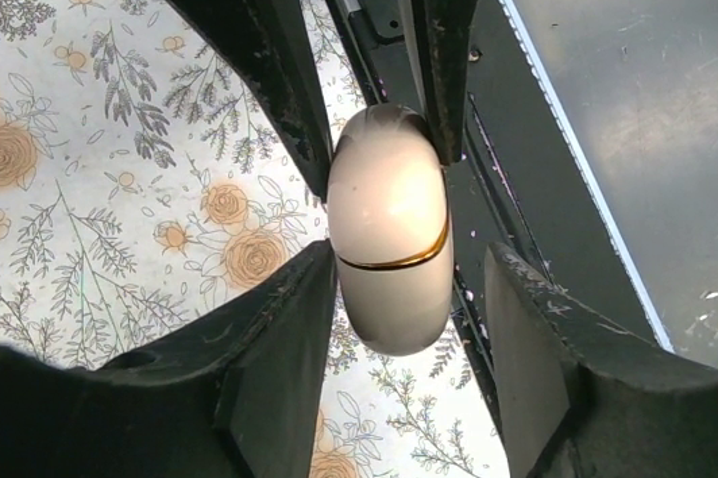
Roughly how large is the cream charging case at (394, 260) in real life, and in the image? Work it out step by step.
Real size ≈ 5.2 cm
Edges: (373, 105), (407, 354)
Size in pixels = √((407 - 373)² + (354 - 105)²) = 251 px
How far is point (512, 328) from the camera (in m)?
0.10
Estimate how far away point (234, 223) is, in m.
0.38
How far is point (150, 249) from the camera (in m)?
0.37
